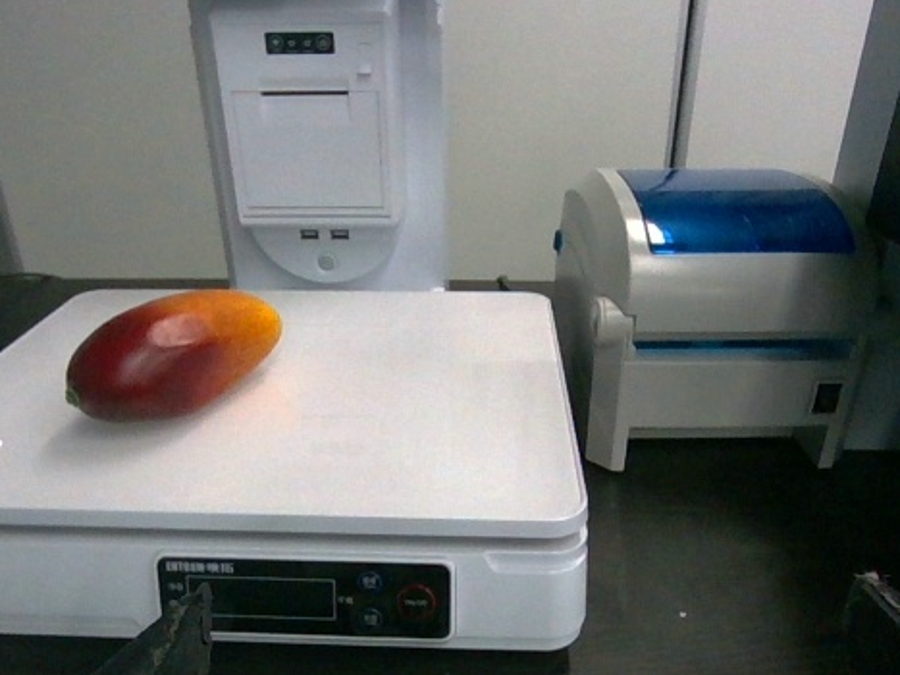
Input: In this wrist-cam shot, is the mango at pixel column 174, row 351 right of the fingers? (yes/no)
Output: no
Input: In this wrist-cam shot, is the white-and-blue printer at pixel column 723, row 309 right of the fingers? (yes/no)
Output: yes
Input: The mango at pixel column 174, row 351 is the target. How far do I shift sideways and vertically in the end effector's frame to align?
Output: left: 5.7 in, then down: 3.2 in
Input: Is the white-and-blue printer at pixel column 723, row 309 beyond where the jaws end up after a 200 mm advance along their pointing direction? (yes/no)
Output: yes
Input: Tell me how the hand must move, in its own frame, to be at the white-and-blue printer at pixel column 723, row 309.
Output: right: 5.9 in, then down: 3.8 in, then forward: 14.6 in
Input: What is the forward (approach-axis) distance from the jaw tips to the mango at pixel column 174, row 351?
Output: 10.7 in
